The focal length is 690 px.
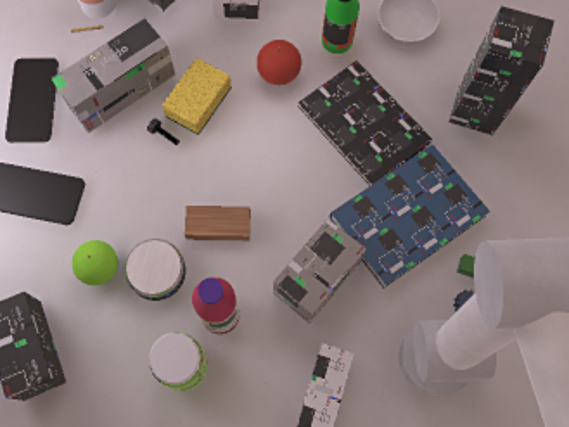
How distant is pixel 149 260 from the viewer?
3.201 feet

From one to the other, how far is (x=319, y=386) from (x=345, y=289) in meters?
0.148

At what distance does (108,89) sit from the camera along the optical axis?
1009mm

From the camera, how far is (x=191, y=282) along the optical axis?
1003 mm

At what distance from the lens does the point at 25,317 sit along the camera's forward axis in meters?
0.909

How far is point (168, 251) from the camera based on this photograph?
0.980 meters

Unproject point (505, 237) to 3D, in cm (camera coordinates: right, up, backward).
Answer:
(32.2, -3.5, -103.3)

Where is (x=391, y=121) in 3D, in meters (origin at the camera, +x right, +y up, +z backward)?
(0.165, 0.142, -1.073)

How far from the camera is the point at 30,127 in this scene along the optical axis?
1.066 metres

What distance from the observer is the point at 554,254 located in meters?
0.573

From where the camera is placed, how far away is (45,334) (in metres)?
0.944

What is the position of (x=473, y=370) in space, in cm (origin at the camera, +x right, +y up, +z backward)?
(22.3, -18.7, -84.5)

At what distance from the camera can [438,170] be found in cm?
103.8
